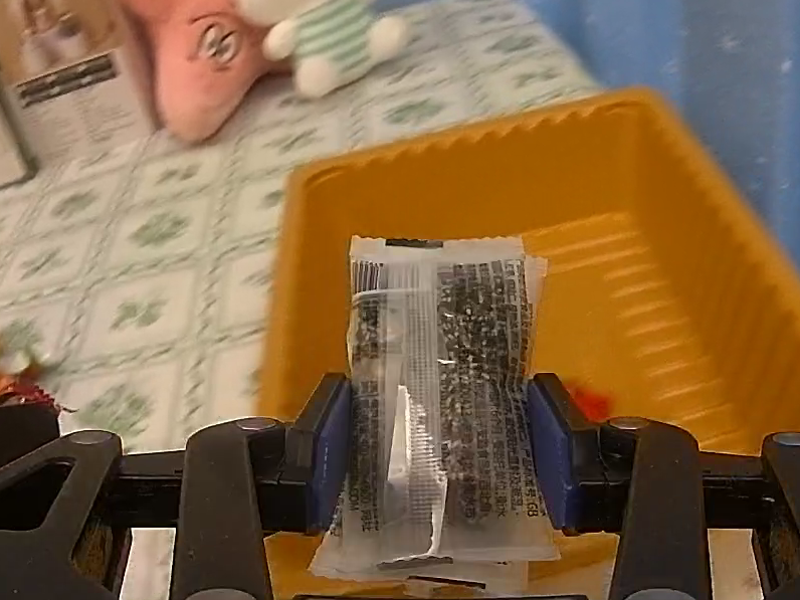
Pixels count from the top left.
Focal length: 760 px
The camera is 266 millimetres above the tabletop.
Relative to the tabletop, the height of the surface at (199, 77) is 48 millimetres.
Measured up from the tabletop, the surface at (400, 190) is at 42 millimetres.
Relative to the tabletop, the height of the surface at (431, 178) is 45 millimetres.
